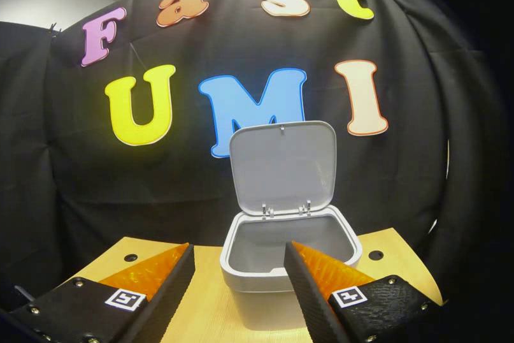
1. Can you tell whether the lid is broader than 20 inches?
Nope
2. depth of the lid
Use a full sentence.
The z-distance from the camera to the lid is 13.4 inches.
